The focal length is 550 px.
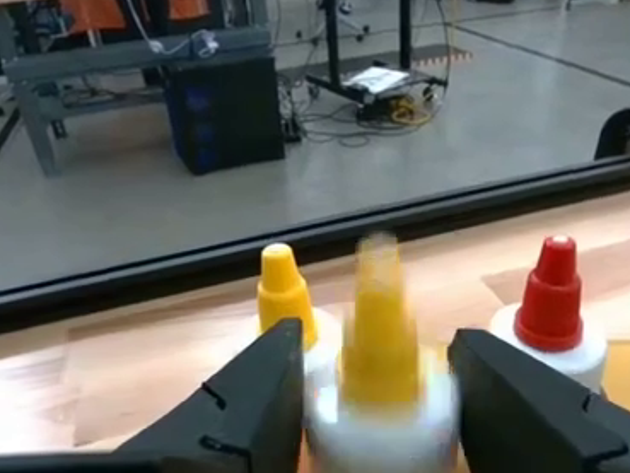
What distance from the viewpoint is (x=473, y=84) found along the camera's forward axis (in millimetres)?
3367

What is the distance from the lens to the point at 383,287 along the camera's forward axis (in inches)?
3.22

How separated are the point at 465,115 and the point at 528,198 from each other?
2696mm

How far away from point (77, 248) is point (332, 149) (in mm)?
1229

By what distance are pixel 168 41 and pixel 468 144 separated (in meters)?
1.484

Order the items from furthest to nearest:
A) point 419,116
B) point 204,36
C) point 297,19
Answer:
point 297,19, point 419,116, point 204,36

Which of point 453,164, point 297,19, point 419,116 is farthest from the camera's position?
point 297,19

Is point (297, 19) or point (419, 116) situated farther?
point (297, 19)

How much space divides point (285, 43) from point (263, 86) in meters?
1.886

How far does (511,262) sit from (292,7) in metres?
4.630

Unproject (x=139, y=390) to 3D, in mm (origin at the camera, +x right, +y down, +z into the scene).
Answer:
(-82, 72, 259)

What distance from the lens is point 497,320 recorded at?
13.2 cm

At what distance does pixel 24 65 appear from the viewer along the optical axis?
8.209 ft

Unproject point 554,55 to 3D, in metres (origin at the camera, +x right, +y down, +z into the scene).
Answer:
(1.647, -1.244, 3.764)

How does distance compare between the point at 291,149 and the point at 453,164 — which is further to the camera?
the point at 291,149

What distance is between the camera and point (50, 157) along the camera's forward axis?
2.754 m

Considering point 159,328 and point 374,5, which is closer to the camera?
point 159,328

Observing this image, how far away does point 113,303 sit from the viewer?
1.039ft

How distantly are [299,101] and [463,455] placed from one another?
332.4 cm

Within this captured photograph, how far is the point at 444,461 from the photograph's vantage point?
3.32 inches

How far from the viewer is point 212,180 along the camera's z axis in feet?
8.193

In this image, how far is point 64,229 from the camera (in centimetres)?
223.7

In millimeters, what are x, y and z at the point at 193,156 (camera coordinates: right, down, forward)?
(-543, -360, 2522)
